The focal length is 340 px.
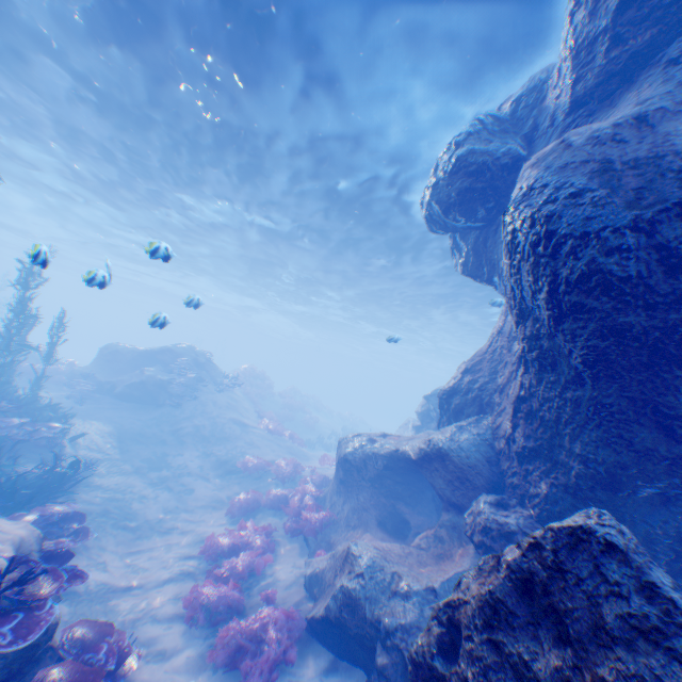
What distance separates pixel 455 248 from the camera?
9500 millimetres

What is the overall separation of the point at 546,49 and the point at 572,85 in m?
3.05

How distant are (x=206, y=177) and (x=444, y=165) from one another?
13430 mm

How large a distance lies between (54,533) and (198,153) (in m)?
14.6

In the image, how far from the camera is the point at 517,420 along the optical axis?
21.0 feet

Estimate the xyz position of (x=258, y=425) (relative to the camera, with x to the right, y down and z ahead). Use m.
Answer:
(-5.15, 5.28, 21.27)

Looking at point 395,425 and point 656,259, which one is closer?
point 656,259

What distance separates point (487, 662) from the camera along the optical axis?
300 cm

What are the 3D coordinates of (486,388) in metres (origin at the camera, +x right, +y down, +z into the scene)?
(3.70, 1.20, 8.66)

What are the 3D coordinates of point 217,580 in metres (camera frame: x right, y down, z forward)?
(-3.06, 5.94, 8.47)

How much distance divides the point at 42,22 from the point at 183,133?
181 inches

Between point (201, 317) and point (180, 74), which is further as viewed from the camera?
point (201, 317)

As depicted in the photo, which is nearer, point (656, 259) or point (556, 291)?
point (656, 259)

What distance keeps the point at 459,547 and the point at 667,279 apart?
6142mm

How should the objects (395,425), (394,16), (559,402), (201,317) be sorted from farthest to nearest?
(201,317) → (395,425) → (394,16) → (559,402)

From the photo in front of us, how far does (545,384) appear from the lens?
5.50 m

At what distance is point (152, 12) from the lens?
9141mm

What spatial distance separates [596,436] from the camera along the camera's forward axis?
4.80 m

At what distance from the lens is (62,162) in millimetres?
18844

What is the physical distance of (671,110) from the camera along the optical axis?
442 centimetres

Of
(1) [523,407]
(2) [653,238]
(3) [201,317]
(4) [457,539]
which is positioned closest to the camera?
(2) [653,238]

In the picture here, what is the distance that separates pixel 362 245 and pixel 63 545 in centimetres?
1808

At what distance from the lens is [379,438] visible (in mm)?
11516
